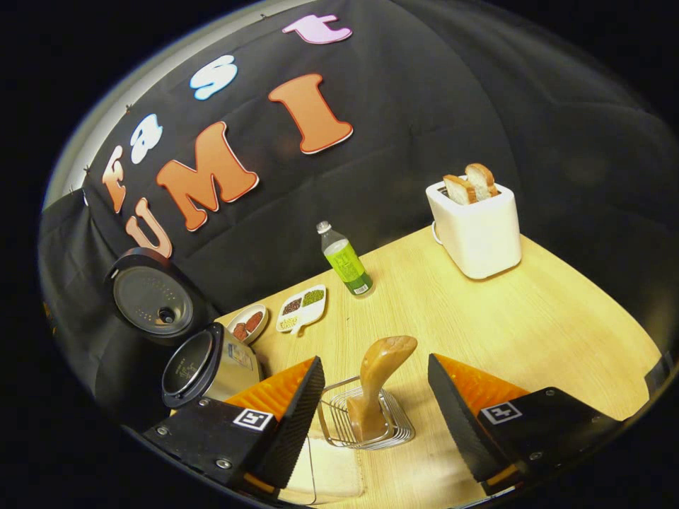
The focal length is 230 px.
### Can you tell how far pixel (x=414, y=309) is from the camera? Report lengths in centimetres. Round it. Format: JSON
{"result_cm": 41}

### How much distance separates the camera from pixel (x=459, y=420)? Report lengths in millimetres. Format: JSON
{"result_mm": 64}

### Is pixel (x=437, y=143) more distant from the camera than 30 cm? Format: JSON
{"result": true}

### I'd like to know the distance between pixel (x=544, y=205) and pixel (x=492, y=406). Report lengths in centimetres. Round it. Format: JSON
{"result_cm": 77}

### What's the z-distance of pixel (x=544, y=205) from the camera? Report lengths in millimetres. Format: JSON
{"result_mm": 479}

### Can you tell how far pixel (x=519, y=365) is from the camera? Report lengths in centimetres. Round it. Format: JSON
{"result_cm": 19}

